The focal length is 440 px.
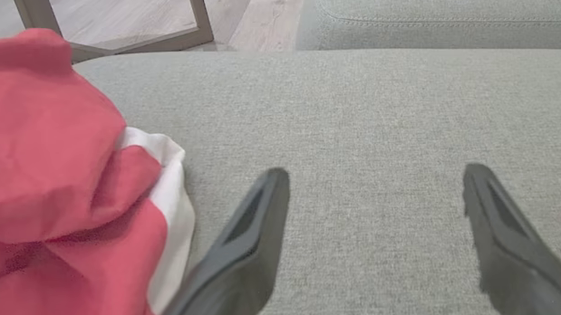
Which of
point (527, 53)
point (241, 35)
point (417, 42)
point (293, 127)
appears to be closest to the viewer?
point (293, 127)

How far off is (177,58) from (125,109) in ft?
0.33

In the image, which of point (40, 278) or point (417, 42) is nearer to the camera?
point (40, 278)

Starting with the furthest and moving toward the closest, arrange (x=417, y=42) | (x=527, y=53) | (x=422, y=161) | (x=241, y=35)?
(x=241, y=35) > (x=417, y=42) > (x=527, y=53) > (x=422, y=161)

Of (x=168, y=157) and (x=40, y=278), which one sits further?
(x=168, y=157)

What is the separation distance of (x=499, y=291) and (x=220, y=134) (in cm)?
24.3

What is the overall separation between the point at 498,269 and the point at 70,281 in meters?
0.17

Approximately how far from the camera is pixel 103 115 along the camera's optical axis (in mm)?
241

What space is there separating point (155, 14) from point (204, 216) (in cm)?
138.2

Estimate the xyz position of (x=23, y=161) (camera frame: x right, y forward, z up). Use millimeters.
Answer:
(-94, 185, -1)

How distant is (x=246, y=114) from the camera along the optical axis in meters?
0.32

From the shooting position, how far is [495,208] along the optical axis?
8.2 cm

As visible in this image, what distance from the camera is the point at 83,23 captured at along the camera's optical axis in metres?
1.47

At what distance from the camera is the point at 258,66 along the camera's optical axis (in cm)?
39.1

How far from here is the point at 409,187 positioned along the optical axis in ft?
0.78

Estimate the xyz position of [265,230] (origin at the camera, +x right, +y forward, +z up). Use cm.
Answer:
(-0.2, 8.9, -1.4)

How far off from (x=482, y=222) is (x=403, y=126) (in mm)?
206

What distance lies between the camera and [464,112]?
0.937 ft

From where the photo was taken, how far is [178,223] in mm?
221

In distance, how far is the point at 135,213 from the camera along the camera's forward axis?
211 mm

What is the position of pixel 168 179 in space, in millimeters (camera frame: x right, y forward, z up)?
(-53, 233, -11)

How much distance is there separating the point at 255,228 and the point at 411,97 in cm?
25.2
